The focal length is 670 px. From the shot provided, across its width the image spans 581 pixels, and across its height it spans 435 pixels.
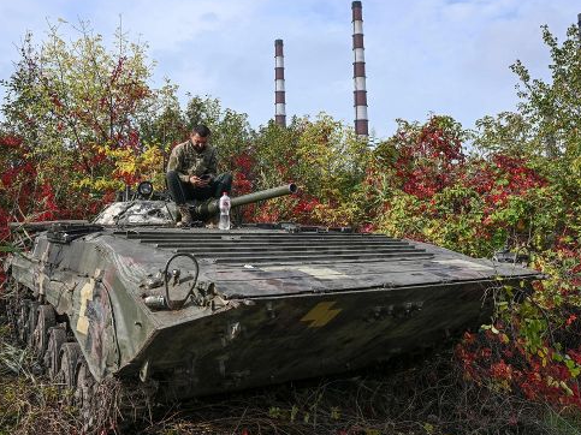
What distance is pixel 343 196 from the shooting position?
51.6ft

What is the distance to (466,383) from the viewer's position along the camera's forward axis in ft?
20.5

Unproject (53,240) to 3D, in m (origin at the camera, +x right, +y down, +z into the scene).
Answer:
(-2.18, 0.22, 6.13)

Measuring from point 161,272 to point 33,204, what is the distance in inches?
341

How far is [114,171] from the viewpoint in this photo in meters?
12.5

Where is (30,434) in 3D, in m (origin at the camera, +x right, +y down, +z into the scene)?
(-1.95, 1.63, 5.01)

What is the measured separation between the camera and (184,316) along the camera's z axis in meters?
3.68

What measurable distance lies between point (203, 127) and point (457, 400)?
3.70 meters

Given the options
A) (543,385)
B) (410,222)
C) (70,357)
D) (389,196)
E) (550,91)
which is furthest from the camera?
(550,91)

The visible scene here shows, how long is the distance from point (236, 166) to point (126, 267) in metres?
14.2

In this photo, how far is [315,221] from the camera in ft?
49.0

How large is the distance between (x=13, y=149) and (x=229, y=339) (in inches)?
435

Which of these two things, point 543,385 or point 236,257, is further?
point 543,385

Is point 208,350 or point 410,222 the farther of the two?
point 410,222

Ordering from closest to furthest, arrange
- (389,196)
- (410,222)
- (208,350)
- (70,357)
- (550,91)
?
1. (208,350)
2. (70,357)
3. (410,222)
4. (389,196)
5. (550,91)

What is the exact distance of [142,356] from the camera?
390 cm

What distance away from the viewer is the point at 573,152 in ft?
38.2

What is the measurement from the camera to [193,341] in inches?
153

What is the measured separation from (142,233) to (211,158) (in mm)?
2367

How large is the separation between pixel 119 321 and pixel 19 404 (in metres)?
1.88

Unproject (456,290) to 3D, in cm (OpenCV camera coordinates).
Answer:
(121, 53, 493)

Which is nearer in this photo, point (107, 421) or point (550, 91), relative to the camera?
point (107, 421)

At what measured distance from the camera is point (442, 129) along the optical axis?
42.8ft
